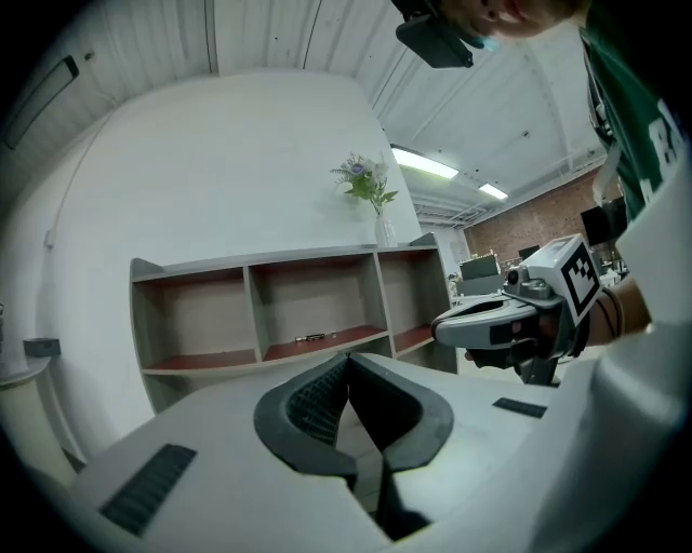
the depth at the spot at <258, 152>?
Looks like 19.7 inches.
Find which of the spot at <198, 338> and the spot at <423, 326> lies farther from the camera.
The farther one is the spot at <423, 326>.
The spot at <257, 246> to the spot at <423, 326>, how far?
Approximately 24.8 inches.
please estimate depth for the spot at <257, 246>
Close to 18.0 inches.
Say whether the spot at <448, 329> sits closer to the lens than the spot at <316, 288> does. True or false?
True
